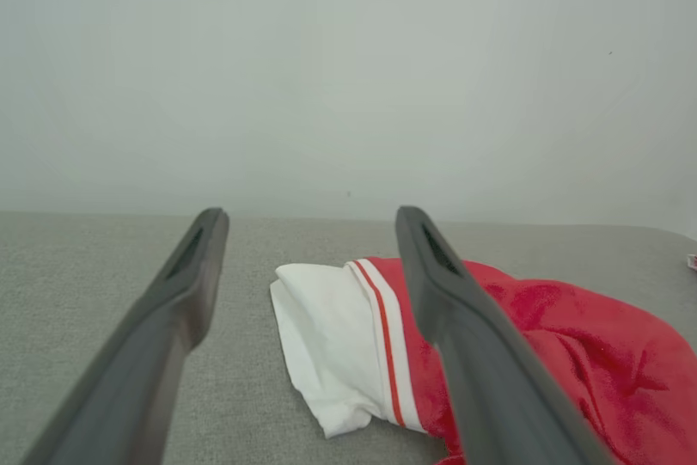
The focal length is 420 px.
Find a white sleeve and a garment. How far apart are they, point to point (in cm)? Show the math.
White sleeve: at (321, 302), depth ≈ 27.3 cm
Garment: at (363, 364), depth ≈ 23.4 cm
Difference across the image ≈ 3.3 cm
Depth difference = 27.3 − 23.4 = 3.9 cm
Total distance = √(difference across the image² + depth difference²) = √(3.3² + 3.9²) = 5.1 cm
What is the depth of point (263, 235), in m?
0.39
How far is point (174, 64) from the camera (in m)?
0.56
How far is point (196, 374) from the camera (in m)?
0.24
